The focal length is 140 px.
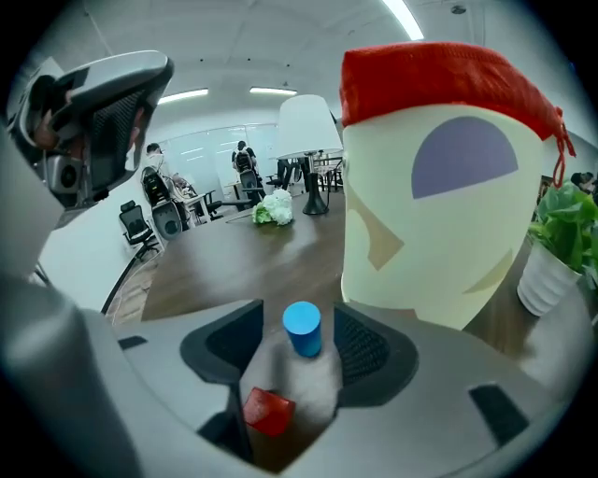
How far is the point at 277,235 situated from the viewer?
37.1 cm

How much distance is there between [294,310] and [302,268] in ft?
0.446

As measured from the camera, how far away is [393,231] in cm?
7.3

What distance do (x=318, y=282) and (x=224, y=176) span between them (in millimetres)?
4459

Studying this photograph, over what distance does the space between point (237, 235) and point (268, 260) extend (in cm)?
18.3

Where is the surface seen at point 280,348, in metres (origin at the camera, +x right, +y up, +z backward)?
(-0.019, -0.123, -0.127)

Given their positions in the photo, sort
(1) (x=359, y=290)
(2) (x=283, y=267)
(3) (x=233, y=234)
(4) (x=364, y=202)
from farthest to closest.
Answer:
(3) (x=233, y=234), (2) (x=283, y=267), (1) (x=359, y=290), (4) (x=364, y=202)

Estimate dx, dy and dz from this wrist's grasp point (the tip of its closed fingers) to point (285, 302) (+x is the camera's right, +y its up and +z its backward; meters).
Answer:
(-0.011, -0.041, -0.078)

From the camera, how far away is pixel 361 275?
11.4cm

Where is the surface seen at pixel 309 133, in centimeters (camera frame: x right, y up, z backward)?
(3.2, 27.4, -33.3)

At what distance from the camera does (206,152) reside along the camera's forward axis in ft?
10.567

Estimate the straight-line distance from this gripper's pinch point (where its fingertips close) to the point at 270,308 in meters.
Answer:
0.090

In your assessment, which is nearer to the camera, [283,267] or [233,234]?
[283,267]

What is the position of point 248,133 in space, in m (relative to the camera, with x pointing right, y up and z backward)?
(-1.523, 3.080, -3.619)

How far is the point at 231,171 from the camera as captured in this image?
3727mm

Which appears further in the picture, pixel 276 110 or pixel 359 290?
pixel 276 110

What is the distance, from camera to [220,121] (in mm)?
3100

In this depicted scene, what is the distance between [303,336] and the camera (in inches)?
3.58

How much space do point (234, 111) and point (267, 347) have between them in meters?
5.192

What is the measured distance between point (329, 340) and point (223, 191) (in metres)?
4.467

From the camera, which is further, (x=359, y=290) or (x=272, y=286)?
(x=272, y=286)

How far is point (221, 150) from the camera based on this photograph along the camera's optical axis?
341.1cm

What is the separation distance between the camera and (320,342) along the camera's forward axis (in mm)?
113

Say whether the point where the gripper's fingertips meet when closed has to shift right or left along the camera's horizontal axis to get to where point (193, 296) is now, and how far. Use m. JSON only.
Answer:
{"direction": "left", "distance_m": 0.173}

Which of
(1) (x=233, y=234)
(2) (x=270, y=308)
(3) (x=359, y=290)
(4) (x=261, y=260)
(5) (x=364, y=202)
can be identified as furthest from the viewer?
(1) (x=233, y=234)

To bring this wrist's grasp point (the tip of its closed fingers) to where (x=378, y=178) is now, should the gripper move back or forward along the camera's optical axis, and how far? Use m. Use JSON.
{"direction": "back", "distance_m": 0.036}

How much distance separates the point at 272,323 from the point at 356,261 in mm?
126
